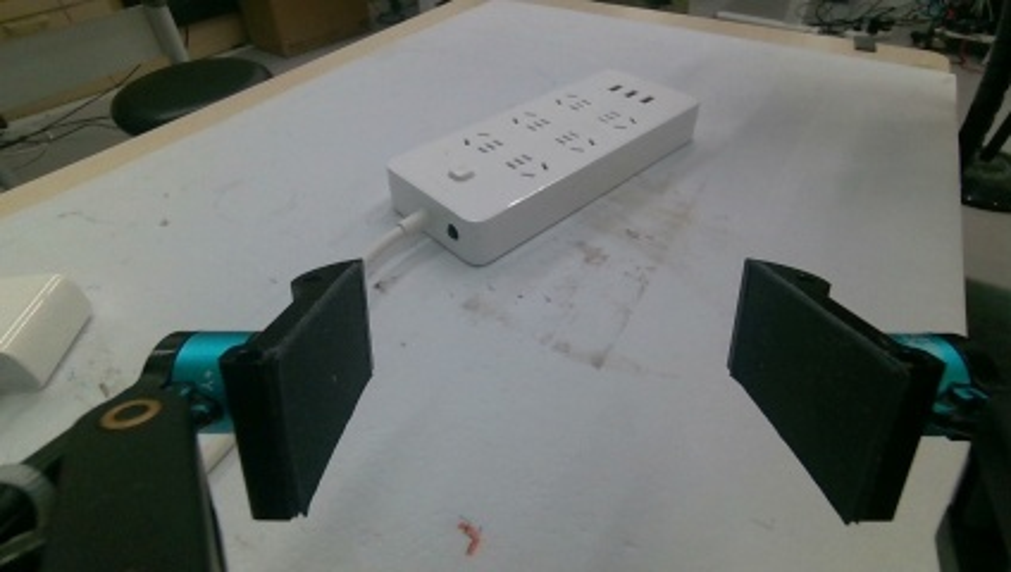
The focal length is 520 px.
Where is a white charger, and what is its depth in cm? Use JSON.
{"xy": [44, 303], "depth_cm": 23.2}
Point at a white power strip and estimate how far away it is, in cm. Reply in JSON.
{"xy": [506, 175], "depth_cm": 29.4}
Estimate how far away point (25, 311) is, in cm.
22.6
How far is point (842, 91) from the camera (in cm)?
44.5
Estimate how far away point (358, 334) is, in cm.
9.7
